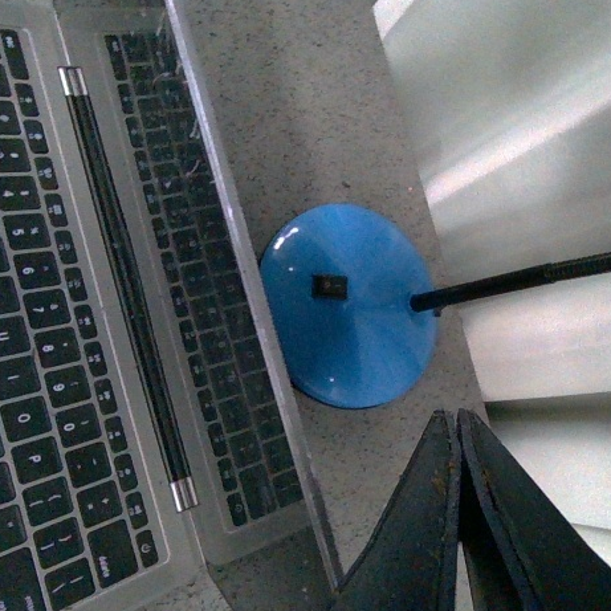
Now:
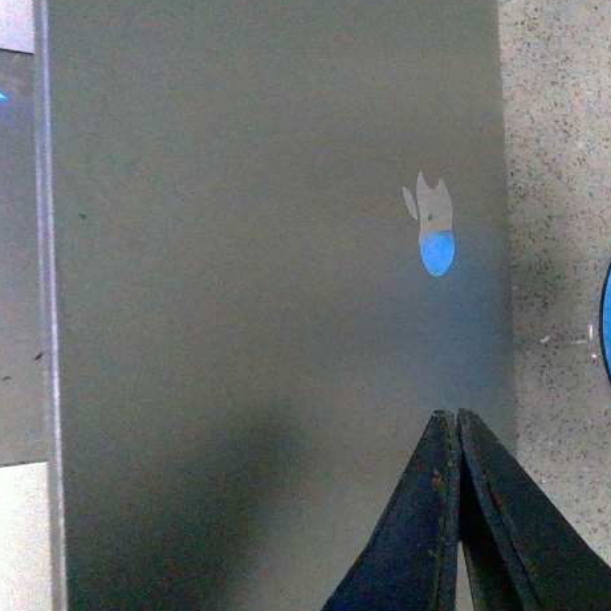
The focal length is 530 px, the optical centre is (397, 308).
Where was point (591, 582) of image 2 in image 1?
on the gripper
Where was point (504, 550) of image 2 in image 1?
on the gripper
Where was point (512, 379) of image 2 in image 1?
[160, 392]
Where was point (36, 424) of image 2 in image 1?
out of view
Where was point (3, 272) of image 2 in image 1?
out of view
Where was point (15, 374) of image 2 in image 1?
out of view
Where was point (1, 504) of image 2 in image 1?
out of view
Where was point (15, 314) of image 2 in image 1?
out of view
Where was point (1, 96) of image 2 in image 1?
out of view
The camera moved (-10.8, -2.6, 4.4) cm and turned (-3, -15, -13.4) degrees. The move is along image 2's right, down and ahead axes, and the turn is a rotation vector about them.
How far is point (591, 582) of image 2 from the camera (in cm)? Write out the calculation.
Same point in image 1: it moves with the camera, so can't triangulate
Depth ≈ 6.0 cm
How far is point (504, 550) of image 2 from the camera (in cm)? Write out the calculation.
Same point in image 1: it moves with the camera, so can't triangulate
Depth ≈ 6.7 cm
